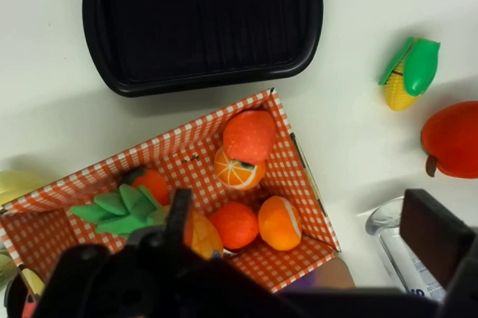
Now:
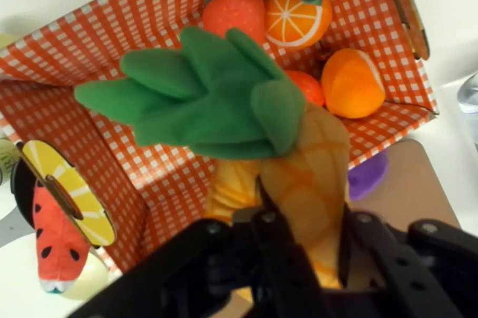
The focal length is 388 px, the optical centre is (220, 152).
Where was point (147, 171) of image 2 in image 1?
hidden
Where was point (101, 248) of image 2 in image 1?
out of view
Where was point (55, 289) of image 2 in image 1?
out of view
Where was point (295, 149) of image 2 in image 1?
hidden
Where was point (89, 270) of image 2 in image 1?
out of view
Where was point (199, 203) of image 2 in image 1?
hidden
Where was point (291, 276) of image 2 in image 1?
on the gripper
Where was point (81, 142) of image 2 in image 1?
hidden
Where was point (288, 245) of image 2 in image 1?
on the gripper
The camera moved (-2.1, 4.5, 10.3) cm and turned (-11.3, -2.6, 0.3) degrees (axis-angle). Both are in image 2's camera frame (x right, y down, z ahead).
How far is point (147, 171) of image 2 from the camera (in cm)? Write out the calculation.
In image 1: hidden, so can't triangulate
Estimated depth ≈ 35.2 cm
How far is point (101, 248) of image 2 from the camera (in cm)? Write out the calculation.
In image 1: out of view, so can't triangulate
Estimated depth ≈ 26.2 cm
